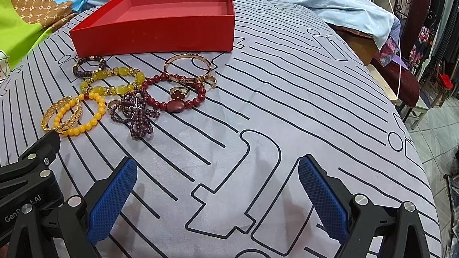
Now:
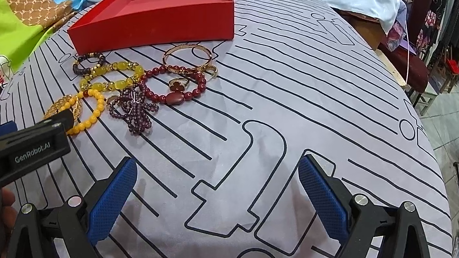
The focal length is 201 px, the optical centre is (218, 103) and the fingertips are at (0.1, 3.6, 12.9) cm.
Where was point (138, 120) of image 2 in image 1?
[140, 126]
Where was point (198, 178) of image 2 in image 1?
[198, 182]
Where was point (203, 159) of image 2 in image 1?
[202, 164]
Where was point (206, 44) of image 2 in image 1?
[205, 55]
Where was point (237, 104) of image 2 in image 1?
[235, 114]
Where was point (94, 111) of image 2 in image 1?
[95, 115]
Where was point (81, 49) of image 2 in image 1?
[82, 52]
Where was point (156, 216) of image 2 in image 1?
[158, 218]
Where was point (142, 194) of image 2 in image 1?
[142, 196]
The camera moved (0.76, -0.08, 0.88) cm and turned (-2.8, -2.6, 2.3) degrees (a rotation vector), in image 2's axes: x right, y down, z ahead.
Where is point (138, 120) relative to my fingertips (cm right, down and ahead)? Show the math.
Match in image 1: (140, 126)
Lens distortion: small
Corrected for the turn = (140, 126) rotated by (2.8, 2.6, -2.3) degrees = (151, 119)
Shift in x = 151 - 138 = 13 px
Pixels from centre = 151 - 218 = -67 px
Depth = (focal length * move right - pixels from centre * move ahead) / shift = (201 * 0.76 - (-67) * 0.88) / 13 = (152.76 - (-58.96)) / 13 = 211.72 / 13 = 16.3 cm
Right of the camera: about -6.9 cm
Down from the camera: about 1.5 cm
From the fingertips = (right, down, depth) - fingertips = (-6.9, 1.5, 16.3) - (0.1, 3.6, 12.9) = (-7.0, -2.1, 3.4) cm
Is that point where the fingertips would close? no
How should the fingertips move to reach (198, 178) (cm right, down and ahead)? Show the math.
Match in image 1: (198, 182)
Lens distortion: small
Corrected for the turn = (198, 182) rotated by (2.8, 2.6, -2.3) degrees = (210, 171)
Shift in x = 210 - 198 = 12 px
Pixels from centre = 210 - 218 = -8 px
Depth = (focal length * move right - pixels from centre * move ahead) / shift = (201 * 0.76 - (-8) * 0.88) / 12 = (152.76 - (-7.04)) / 12 = 159.8 / 12 = 13.3 cm
Right of the camera: about -1.4 cm
Down from the camera: about 5.2 cm
From the fingertips = (right, down, depth) - fingertips = (-1.4, 5.2, 13.3) - (0.1, 3.6, 12.9) = (-1.5, 1.6, 0.4) cm
Is that point where the fingertips would close? maybe
